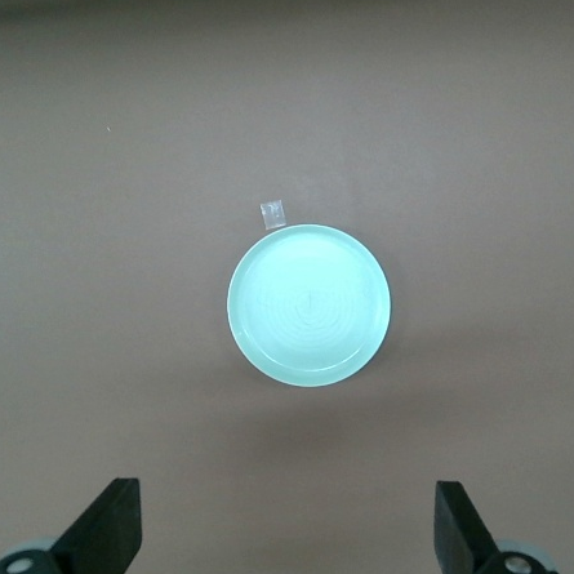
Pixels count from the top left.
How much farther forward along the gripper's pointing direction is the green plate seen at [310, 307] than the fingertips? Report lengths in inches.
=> roughly 16 inches
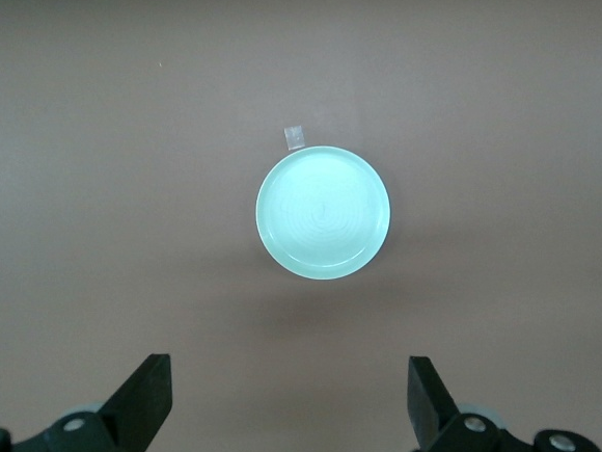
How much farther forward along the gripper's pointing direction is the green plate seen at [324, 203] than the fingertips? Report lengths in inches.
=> roughly 16 inches
